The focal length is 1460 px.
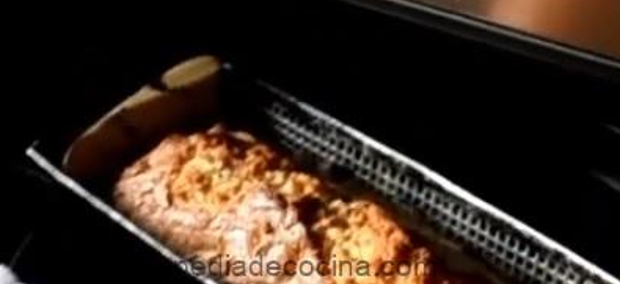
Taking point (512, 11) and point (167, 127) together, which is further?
point (167, 127)

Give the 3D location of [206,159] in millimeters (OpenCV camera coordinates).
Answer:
(-56, 9, 781)

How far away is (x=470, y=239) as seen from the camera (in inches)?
29.1

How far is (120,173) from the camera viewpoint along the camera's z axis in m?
0.79

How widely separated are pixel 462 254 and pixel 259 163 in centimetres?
12

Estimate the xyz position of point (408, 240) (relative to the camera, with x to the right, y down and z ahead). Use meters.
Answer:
(0.05, 0.05, 0.73)

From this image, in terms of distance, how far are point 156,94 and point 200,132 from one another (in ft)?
0.11

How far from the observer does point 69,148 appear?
0.78 metres

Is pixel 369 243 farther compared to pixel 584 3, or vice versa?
pixel 369 243

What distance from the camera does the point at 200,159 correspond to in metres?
0.78

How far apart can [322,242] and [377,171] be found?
58 mm

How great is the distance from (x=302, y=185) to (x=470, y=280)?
104mm

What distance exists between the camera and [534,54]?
538mm

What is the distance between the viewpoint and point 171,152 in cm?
79

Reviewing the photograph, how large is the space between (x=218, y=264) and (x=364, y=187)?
0.10 meters

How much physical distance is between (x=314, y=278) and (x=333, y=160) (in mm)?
97

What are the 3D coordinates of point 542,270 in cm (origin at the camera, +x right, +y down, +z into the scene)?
(11, 6, 71)

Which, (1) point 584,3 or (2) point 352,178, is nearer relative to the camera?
(1) point 584,3

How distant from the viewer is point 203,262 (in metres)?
0.73

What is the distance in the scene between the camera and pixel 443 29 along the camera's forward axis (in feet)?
1.82

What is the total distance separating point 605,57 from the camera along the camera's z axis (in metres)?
0.52
